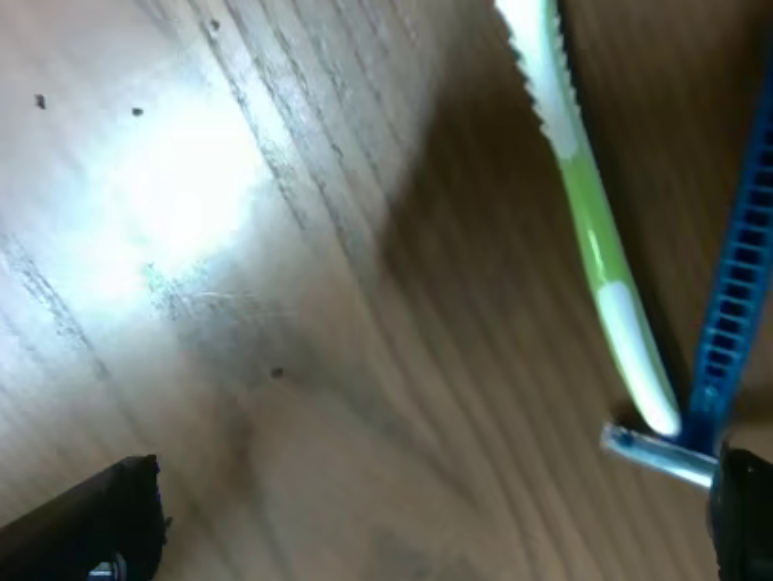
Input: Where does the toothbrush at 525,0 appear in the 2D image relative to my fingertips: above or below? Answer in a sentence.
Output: The toothbrush at 525,0 appears above the fingertips in the 2D image.
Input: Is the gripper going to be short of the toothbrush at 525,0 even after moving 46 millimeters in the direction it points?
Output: Yes
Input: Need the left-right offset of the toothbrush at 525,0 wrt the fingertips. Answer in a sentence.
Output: For the fingers to line up with the toothbrush at 525,0, the hand should shift 0.8 inches to the right.
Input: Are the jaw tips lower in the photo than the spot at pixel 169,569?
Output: No.
